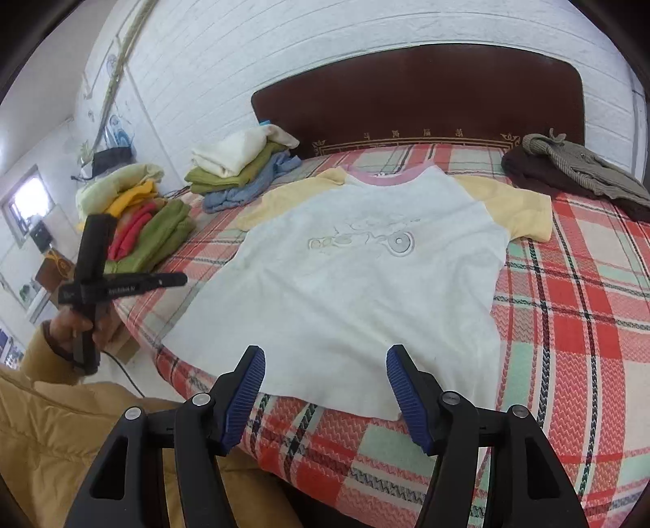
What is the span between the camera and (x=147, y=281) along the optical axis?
24.4 centimetres

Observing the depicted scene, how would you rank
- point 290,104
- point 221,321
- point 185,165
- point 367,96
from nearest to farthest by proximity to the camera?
point 221,321 < point 367,96 < point 290,104 < point 185,165

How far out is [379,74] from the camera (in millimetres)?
393

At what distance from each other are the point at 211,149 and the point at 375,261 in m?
0.48

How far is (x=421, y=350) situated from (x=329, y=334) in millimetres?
75

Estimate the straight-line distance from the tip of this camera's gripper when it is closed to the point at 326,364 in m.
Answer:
0.06

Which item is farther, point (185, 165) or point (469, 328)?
point (185, 165)

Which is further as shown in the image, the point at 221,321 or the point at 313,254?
the point at 313,254

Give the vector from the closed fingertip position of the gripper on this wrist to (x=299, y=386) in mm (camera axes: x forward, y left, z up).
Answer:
(47, 22, -39)

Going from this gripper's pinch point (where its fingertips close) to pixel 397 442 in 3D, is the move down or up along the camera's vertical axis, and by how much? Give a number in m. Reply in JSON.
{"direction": "down", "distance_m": 0.060}

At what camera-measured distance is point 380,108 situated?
458mm

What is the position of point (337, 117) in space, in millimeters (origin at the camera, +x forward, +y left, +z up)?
(521, -27, 413)

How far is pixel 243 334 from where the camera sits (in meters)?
0.23

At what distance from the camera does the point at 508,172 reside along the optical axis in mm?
280

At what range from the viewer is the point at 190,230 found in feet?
1.65

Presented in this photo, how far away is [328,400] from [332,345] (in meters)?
0.05

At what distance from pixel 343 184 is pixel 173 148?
0.97 meters

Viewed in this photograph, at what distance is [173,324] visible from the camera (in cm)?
29.1

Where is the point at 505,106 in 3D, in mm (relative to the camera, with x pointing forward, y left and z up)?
(310, -360, 361)

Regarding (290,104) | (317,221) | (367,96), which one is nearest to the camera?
(317,221)

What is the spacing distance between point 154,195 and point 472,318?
1.997 ft

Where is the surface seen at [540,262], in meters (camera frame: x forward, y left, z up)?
(0.183, -0.214, 0.023)

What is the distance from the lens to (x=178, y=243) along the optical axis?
471mm

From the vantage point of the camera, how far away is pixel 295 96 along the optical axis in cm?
51.5

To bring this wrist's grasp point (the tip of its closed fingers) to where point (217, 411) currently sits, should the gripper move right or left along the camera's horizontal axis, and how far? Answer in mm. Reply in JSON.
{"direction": "left", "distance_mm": 37}

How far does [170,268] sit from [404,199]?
432 millimetres

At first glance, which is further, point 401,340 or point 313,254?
point 313,254
